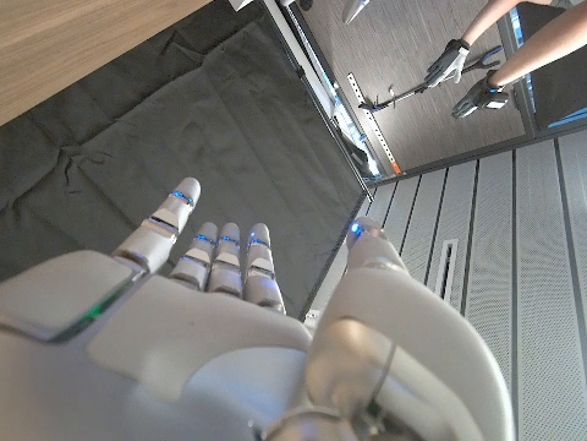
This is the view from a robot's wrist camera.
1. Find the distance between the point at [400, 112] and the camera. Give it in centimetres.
199.0
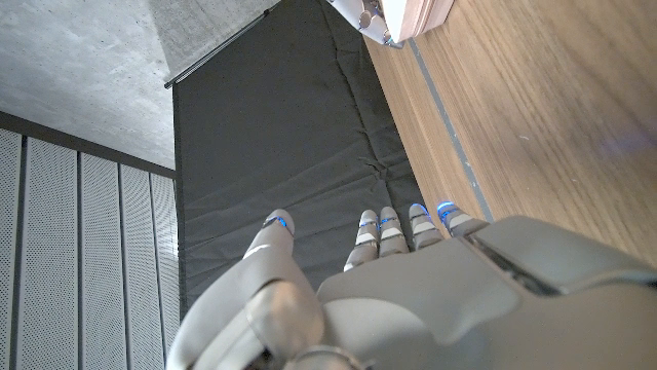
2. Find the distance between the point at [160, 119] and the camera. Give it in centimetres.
127.7
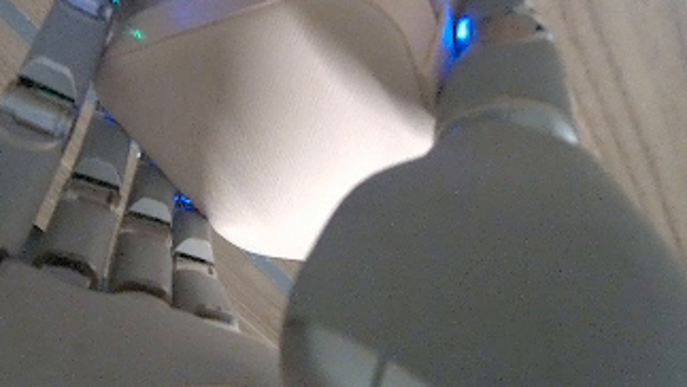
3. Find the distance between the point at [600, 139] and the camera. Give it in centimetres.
16.2
